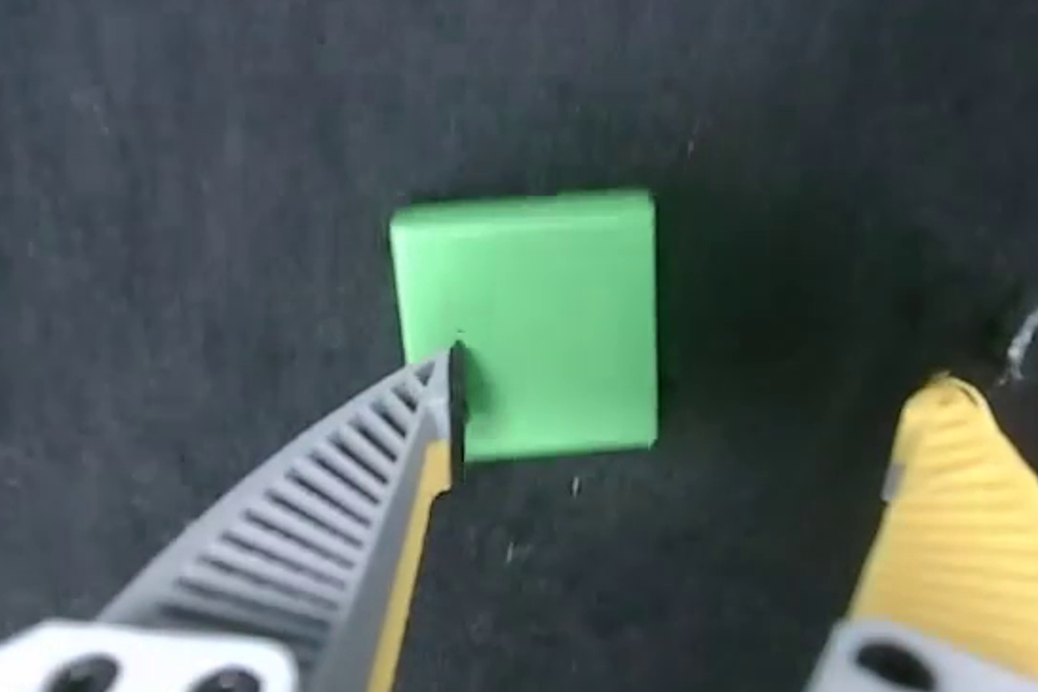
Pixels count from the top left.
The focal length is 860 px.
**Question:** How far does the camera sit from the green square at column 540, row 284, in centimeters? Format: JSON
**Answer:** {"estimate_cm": 10.9}

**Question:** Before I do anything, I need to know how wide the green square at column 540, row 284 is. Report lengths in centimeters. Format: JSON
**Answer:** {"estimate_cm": 3.3}

